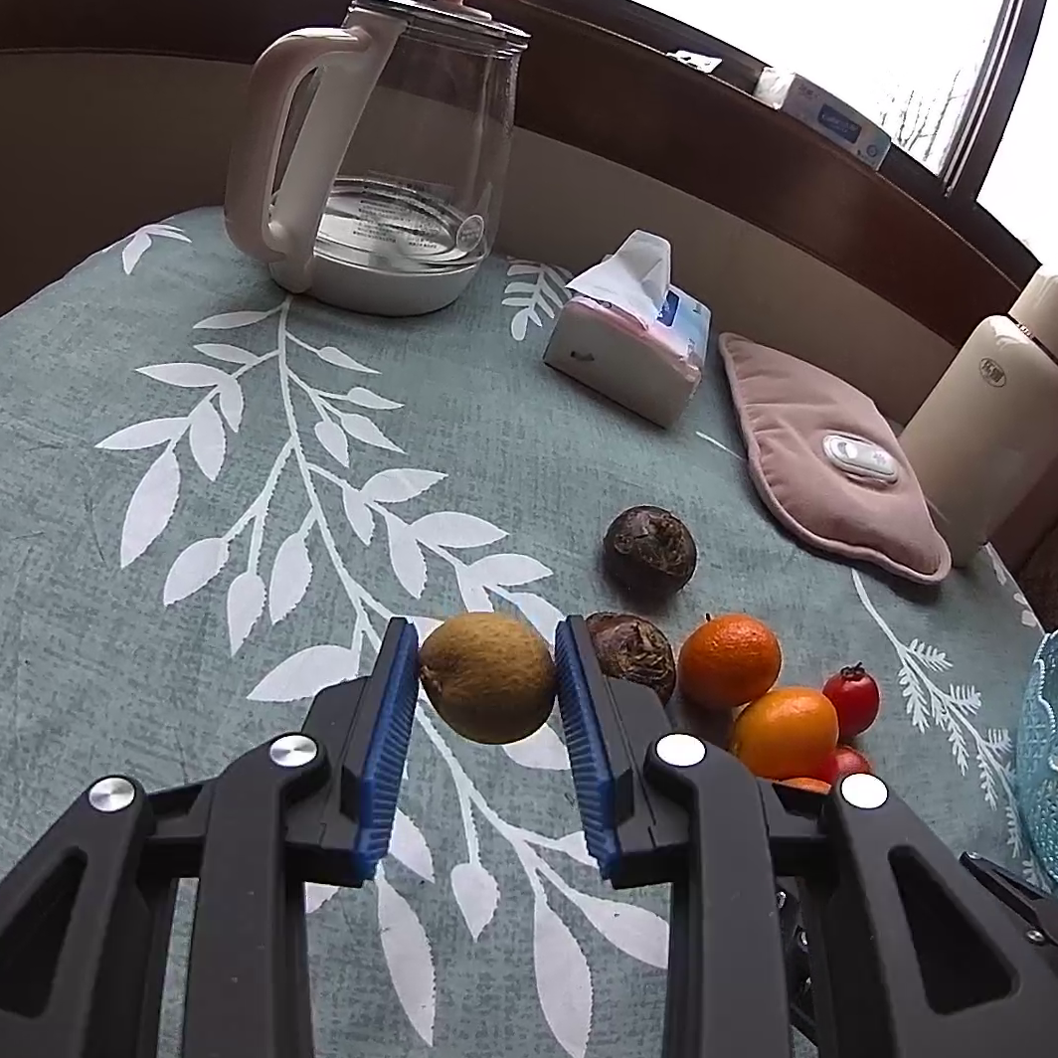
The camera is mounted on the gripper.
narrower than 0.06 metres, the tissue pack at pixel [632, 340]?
no
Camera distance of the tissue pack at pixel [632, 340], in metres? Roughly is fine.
0.35
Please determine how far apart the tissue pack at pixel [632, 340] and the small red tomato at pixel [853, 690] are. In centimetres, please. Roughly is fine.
23
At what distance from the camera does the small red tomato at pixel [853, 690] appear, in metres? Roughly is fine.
0.22
